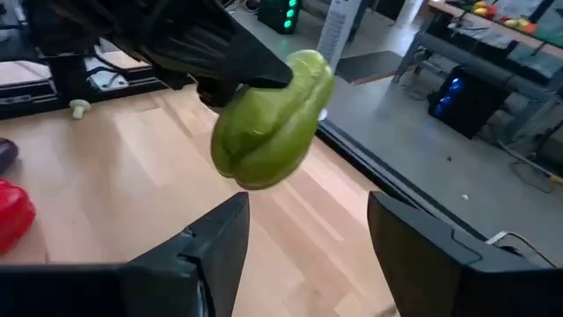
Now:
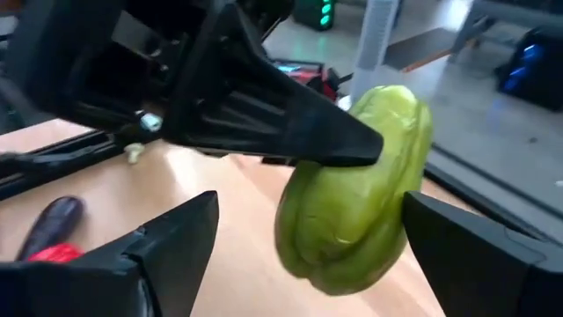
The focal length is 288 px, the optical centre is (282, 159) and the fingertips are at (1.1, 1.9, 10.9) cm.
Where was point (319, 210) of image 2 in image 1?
[244, 113]
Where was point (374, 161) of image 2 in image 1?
[284, 86]
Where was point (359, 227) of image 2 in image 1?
[269, 124]
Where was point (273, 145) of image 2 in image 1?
[217, 65]
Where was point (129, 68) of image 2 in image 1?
out of view
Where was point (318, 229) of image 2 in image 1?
[242, 125]
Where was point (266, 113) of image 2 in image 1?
[217, 43]
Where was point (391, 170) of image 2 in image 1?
[295, 94]
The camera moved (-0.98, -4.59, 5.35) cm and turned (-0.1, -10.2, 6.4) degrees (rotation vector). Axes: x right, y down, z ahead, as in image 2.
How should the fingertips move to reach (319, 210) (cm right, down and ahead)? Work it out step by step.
Match in image 1: (244, 113)
Lens distortion: small
Without the rotation = (244, 113) rotated by (0.1, 10.2, -6.4) degrees = (291, 115)
Disparity in y = 115 - 210 = -95 px
Pixels from centre = 115 - 159 = -44 px
Depth = (focal length · move down - pixels from centre · move ahead) / disparity = (288 · (-4.59) - (-44) · 5.35) / (-95) = (-1321.92 - (-235.4)) / (-95) = -1086.52 / (-95) = 11.4 cm
Right of the camera = (x - centre x) · depth / focal length = (319 - 282) · 11.4 / 288 = 1.5 cm
Down from the camera = (y - centre y) · depth / focal length = (210 - 159) · 11.4 / 288 = 2.0 cm
From the fingertips = (right, down, depth) - fingertips = (1.5, 2.0, 11.4) - (1.1, 1.9, 10.9) = (0.4, 0.1, 0.5) cm
Between the fingers? yes
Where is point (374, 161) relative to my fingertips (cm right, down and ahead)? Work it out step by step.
Match in image 1: (284, 86)
Lens distortion: small
Without the rotation = (284, 86) rotated by (0.1, 10.2, -6.4) degrees = (327, 82)
Disparity in y = 82 - 161 = -79 px
Pixels from centre = 82 - 159 = -77 px
Depth = (focal length · move down - pixels from centre · move ahead) / disparity = (288 · (-4.59) - (-77) · 5.35) / (-79) = (-1321.92 - (-411.95)) / (-79) = -909.97 / (-79) = 11.5 cm
Right of the camera = (x - centre x) · depth / focal length = (374 - 282) · 11.5 / 288 = 3.7 cm
Down from the camera = (y - centre y) · depth / focal length = (161 - 159) · 11.5 / 288 = 0.1 cm
From the fingertips = (right, down, depth) - fingertips = (3.7, 0.1, 11.5) - (1.1, 1.9, 10.9) = (2.6, -1.8, 0.6) cm
Between the fingers? maybe
